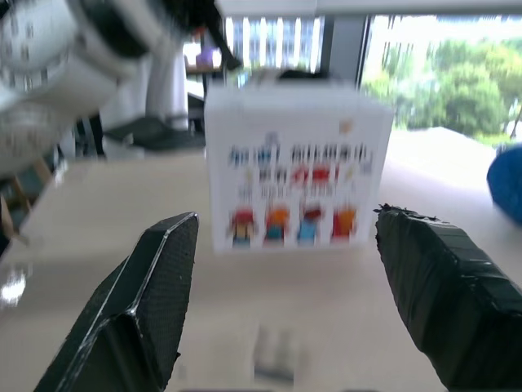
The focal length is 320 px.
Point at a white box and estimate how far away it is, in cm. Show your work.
Pixel: (296, 150)
Edge pixels: (209, 167), (382, 163)
Size in pixels = √((382 - 209)² + (167 - 163)²) = 173 px
Actual size ≈ 14.5 cm
Distance = focal length × actual size / size in pixels = 320 × 14.5 / 173 = 26.8 cm
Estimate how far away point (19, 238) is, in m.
0.318
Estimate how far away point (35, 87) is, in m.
0.201
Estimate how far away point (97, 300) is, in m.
0.063
